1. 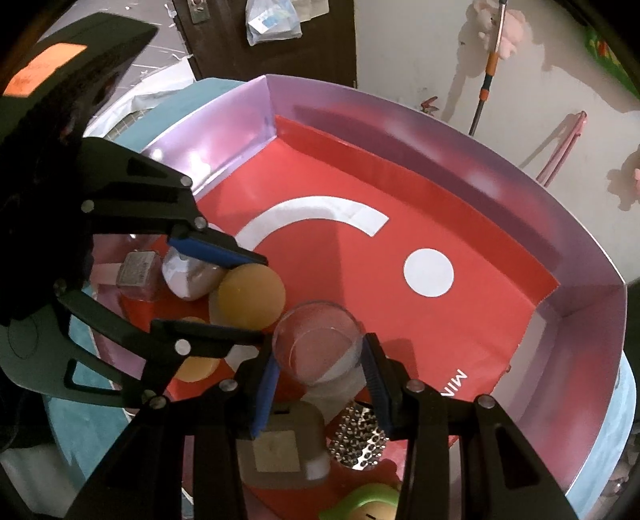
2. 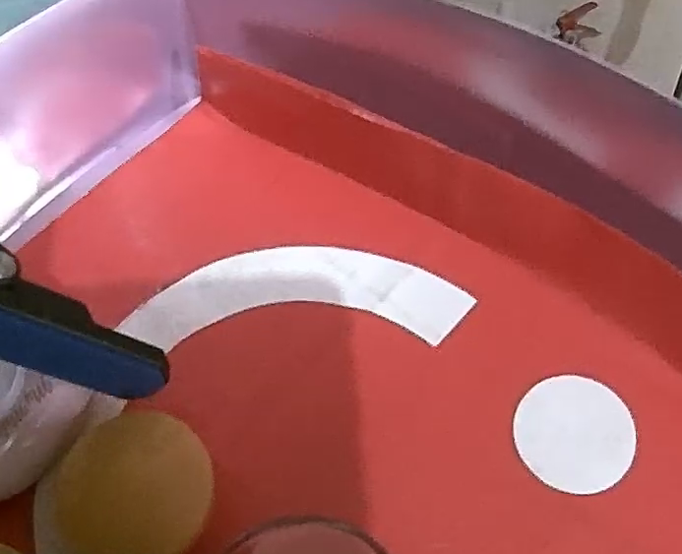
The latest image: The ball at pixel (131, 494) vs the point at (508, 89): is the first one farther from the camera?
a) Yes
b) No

b

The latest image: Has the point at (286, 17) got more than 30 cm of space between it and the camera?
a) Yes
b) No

b

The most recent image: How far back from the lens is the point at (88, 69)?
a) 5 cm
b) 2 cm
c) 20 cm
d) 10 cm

c

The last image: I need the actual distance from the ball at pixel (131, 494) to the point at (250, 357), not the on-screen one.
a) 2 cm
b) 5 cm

b

